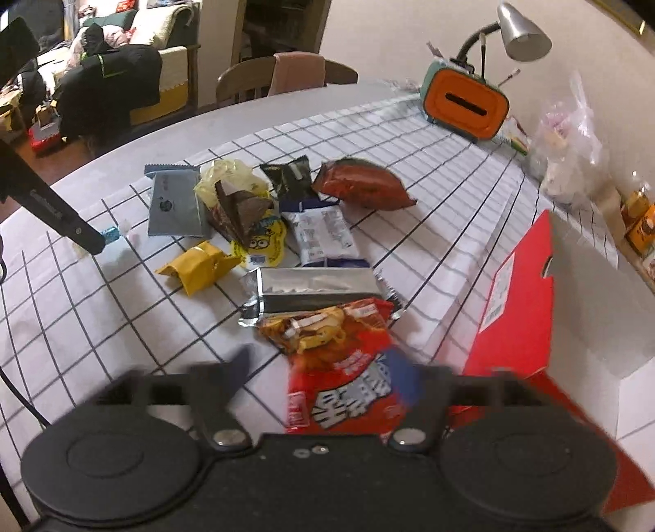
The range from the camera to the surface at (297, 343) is 186 millimeters.
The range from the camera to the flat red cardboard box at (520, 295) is 206 millimeters.
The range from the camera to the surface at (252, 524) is 35 millimeters.
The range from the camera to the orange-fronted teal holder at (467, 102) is 522 millimeters.
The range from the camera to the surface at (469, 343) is 253 millimeters.
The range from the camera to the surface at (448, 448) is 50 millimeters.
